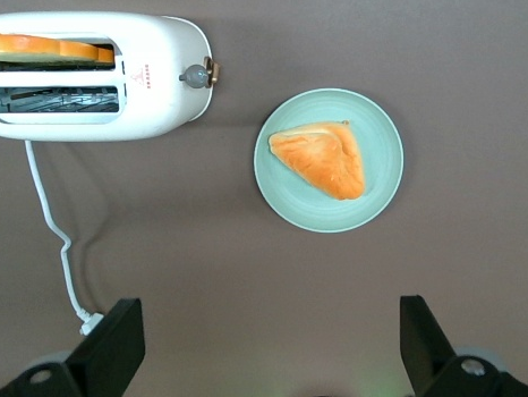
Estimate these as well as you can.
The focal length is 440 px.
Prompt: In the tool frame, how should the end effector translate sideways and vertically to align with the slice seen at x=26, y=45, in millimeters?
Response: Left: 223 mm, up: 108 mm.

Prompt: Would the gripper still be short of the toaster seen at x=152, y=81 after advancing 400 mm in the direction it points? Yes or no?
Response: No.

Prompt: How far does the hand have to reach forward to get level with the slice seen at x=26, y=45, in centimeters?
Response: 22.2 cm.

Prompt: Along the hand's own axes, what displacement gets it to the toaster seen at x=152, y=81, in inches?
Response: Left: 5.5 in, up: 3.1 in, forward: 11.2 in.

